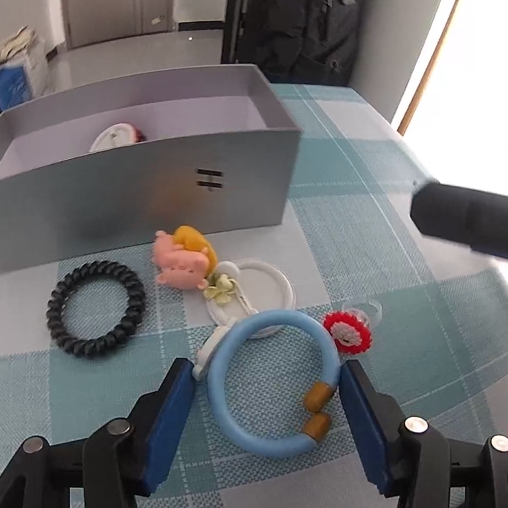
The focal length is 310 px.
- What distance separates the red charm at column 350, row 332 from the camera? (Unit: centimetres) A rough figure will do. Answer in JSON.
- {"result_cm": 13}
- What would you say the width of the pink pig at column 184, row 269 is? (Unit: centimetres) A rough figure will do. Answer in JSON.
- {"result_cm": 2}
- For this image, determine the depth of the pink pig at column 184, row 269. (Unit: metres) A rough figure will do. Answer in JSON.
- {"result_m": 0.13}
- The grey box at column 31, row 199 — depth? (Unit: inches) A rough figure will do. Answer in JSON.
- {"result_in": 4}
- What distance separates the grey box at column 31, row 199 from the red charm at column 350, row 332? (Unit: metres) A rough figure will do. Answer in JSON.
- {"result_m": 0.15}
